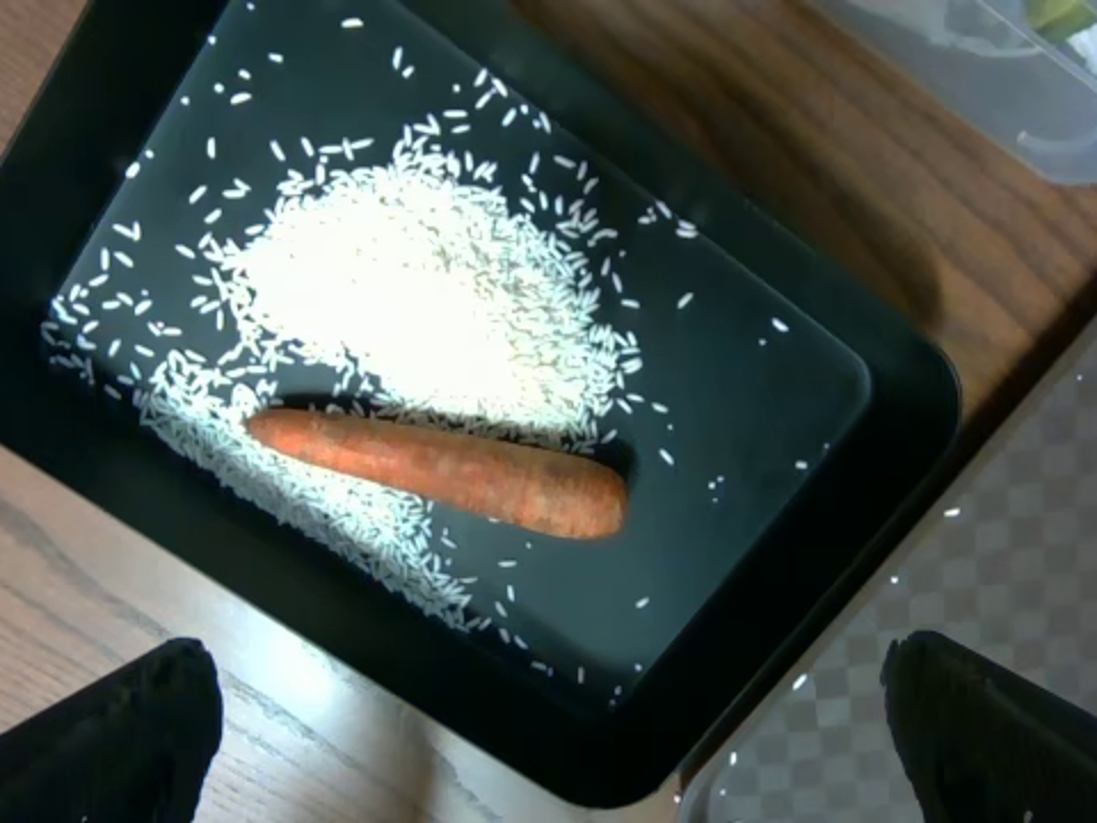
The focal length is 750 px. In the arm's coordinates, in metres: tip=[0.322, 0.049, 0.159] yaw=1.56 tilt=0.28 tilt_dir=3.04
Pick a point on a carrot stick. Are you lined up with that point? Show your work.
Carrot stick: pixel (549, 492)
Where the gripper would land: (531, 425)
Offset right in the picture ≈ 0.005 m
Offset up in the picture ≈ -0.019 m
Picture right, in the arm's axes = (cos(yaw), sin(yaw)) = (cos(1.56), sin(1.56)) = (0.011, 1.000)
Picture up, in the arm's axes = (-sin(yaw), cos(yaw)) = (-1.000, 0.011)
Move = offset right × picture right + offset up × picture up = 0.005 × (0.011, 1.000) + (-0.019) × (-1.000, 0.011) = (0.019, 0.005) m
New position = tip + move = (0.322, 0.049) + (0.019, 0.005) = (0.341, 0.054) m
Distance to move = √(0.019² + 0.005²) = 0.01965 m
Lined up (within 0.02 m)? 0.01965 < 0.02, so yes
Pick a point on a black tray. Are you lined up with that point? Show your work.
Black tray: pixel (748, 556)
Where the gripper would land: (531, 425)
Offset right in the picture ≈ 0.079 m
Offset up in the picture ≈ -0.048 m
Picture right, in the arm's axes = (cos(yaw), sin(yaw)) = (cos(1.56), sin(1.56)) = (0.011, 1.000)
Picture up, in the arm's axes = (-sin(yaw), cos(yaw)) = (-1.000, 0.011)
Move = offset right × picture right + offset up × picture up = 0.079 × (0.011, 1.000) + (-0.048) × (-1.000, 0.011) = (0.049, 0.078) m
New position = tip + move = (0.322, 0.049) + (0.049, 0.078) = (0.371, 0.127) m
Distance to move = √(0.049² + 0.078²) = 0.092 m
Lined up (within 0.02 m)? 0.092 ≥ 0.02, so no
